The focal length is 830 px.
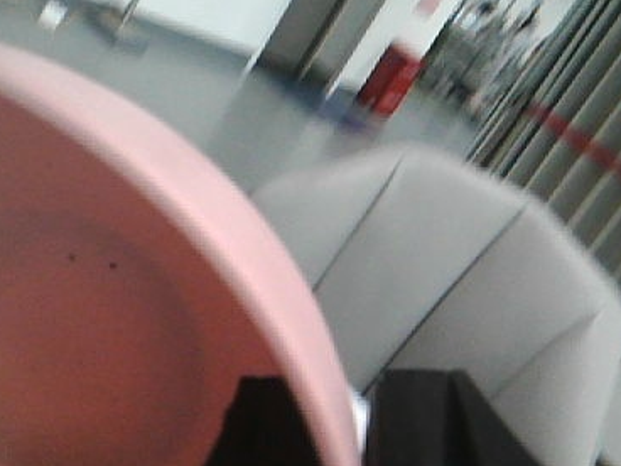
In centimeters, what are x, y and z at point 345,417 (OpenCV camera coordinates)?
(0.4, 2.2, 10.1)

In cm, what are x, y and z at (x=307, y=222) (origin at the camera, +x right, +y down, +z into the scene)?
(-0.3, -1.3, 96.3)

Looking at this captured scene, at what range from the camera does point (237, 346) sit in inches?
5.57

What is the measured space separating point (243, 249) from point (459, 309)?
0.89m

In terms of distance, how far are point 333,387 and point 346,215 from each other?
879mm

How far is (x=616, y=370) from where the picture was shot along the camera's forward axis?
870 mm

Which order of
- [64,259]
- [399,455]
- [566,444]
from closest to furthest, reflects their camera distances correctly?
[399,455] < [64,259] < [566,444]

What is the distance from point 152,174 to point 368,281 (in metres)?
0.90

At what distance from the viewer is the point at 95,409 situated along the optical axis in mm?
157

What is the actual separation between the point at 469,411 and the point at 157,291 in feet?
0.21

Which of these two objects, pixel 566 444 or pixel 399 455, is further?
pixel 566 444

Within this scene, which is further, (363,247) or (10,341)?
(363,247)

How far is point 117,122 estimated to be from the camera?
3.93 inches

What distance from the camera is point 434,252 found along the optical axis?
98.3 centimetres

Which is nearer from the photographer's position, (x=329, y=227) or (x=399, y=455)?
(x=399, y=455)

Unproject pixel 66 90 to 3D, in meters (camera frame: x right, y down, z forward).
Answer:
(-0.028, -0.017, 0.097)

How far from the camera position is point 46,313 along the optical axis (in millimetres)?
152

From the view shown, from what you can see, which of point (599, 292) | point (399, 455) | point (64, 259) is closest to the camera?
point (399, 455)

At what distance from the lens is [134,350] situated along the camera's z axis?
0.15 metres

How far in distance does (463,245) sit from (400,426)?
0.90 metres

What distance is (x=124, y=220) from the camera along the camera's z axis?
13.9 centimetres

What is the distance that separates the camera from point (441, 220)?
983 mm

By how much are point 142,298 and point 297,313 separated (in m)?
0.05
